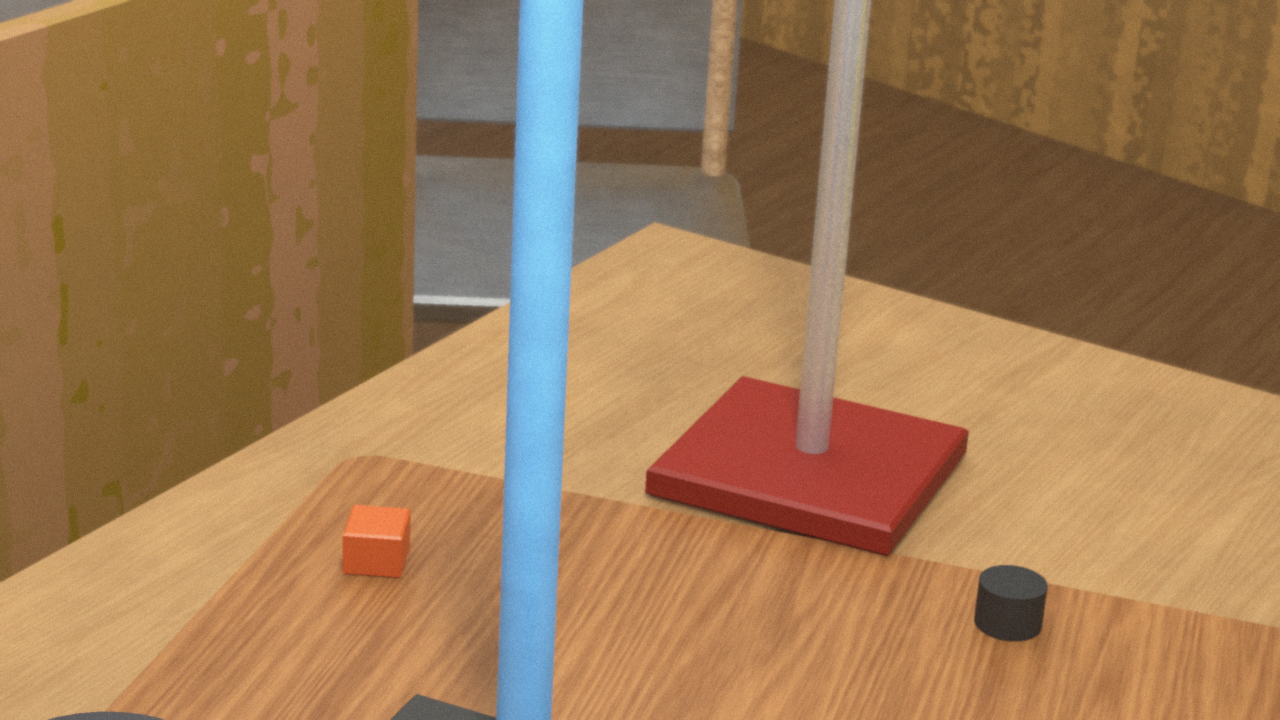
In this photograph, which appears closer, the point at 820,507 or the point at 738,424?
the point at 820,507

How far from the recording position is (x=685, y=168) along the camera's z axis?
2850mm

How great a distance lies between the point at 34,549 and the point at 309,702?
1.323ft

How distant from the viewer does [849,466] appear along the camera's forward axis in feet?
3.558

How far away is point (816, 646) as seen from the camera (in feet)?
3.192

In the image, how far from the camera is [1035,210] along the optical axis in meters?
4.080

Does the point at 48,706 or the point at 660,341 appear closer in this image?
the point at 48,706

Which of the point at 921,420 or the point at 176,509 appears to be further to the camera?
the point at 921,420

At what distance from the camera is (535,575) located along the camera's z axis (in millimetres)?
813

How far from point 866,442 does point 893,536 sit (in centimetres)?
7.7

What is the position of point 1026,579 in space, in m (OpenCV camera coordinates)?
(0.157, 0.089, 0.990)

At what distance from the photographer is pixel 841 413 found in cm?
113.3

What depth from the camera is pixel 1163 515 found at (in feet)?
3.585

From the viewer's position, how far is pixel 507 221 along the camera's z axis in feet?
8.758

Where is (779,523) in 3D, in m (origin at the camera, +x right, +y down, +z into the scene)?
(0.060, 0.071, 1.057)

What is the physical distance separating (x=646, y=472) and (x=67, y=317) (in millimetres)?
347

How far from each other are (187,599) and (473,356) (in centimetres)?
26.4
